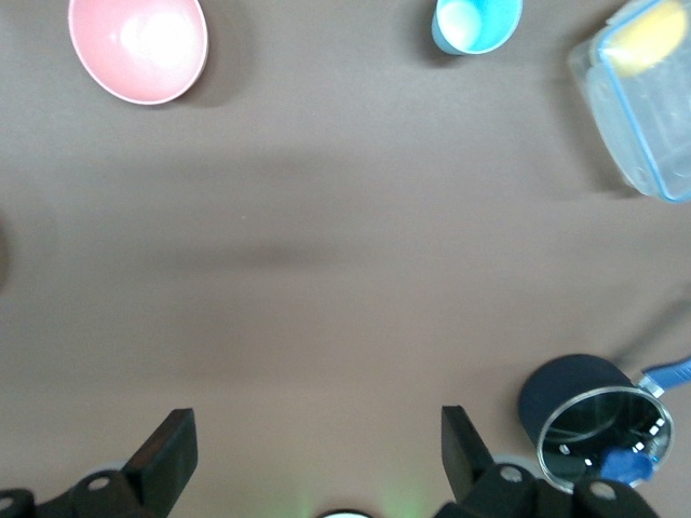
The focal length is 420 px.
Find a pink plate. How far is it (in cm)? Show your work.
Position in the image: (143, 49)
Endpoints: (77, 52), (206, 52)
Span in the image = 206 - 77 = 129 px
True span: about 13.2 cm
Depth = focal length * true span / span in the image = 420 * 13.2 / 129 = 43.0 cm
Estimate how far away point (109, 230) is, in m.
0.54
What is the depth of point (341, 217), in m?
0.53
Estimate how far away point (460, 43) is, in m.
0.45
